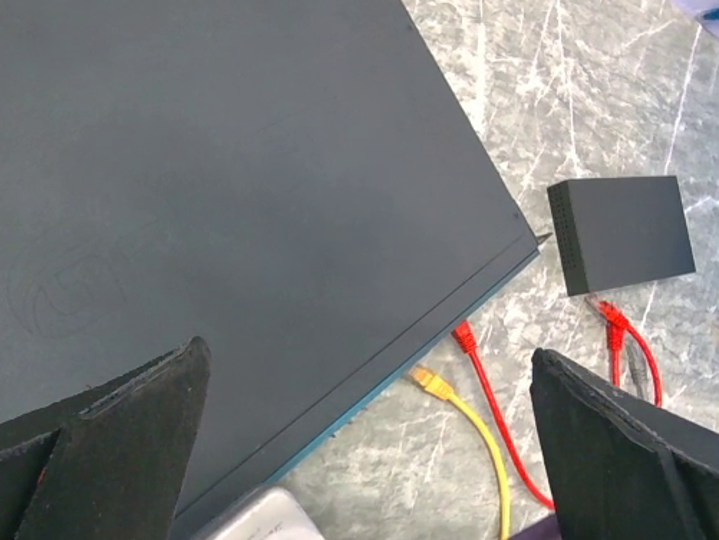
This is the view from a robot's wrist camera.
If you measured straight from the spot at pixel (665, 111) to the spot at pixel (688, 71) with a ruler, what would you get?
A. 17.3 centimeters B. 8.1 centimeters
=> B. 8.1 centimeters
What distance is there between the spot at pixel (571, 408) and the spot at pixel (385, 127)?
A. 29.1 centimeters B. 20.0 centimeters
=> A. 29.1 centimeters
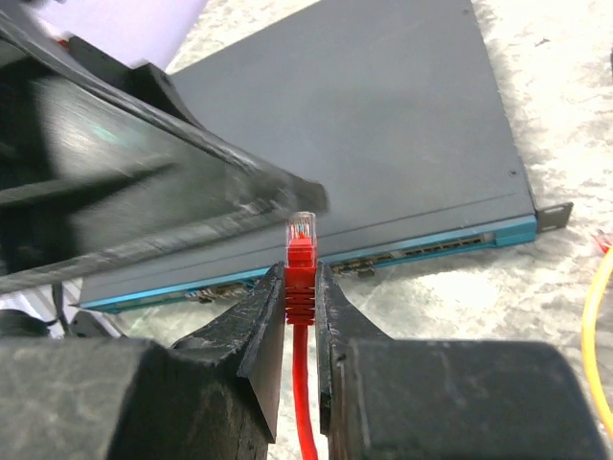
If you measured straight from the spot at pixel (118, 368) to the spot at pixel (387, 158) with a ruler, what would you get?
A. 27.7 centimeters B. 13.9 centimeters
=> A. 27.7 centimeters
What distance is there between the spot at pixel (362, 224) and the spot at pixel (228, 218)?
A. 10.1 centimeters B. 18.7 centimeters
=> B. 18.7 centimeters
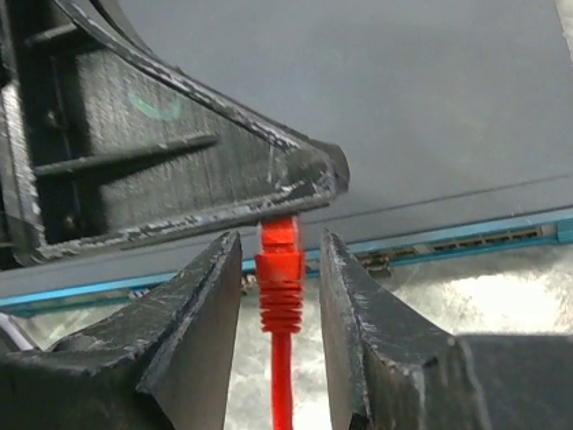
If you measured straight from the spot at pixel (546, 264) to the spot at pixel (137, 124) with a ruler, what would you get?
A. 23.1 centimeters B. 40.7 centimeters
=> A. 23.1 centimeters
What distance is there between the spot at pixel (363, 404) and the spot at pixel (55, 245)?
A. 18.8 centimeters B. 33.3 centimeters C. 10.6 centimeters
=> C. 10.6 centimeters
